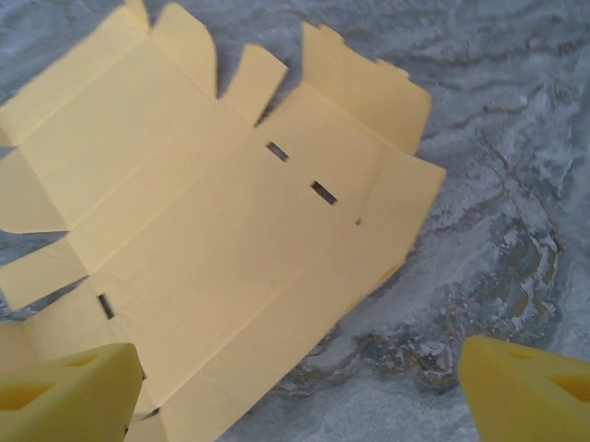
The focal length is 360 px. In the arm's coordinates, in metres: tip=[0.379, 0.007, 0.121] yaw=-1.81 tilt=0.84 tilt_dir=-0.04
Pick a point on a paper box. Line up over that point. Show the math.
Paper box: pixel (226, 235)
Spot straight below the gripper: (343, 360)
Gap right in the image ≈ -0.067 m
Gap up in the image ≈ 0.074 m
Image right, in the arm's axes = (cos(yaw), sin(yaw)) = (cos(-1.81), sin(-1.81)) = (-0.237, -0.972)
Image up, in the arm's axes = (-sin(yaw), cos(yaw)) = (0.972, -0.237)
Move = gap right * image right + gap up * image up = -0.067 * (-0.237, -0.972) + 0.074 * (0.972, -0.237) = (0.088, 0.048) m
New position = tip + move = (0.379, 0.007) + (0.088, 0.048) = (0.467, 0.055) m
Distance to move = sqrt(0.088^2 + 0.048^2) = 0.100 m
Lined up before moving (within 0.02 m)? 0.100 >= 0.02, so no
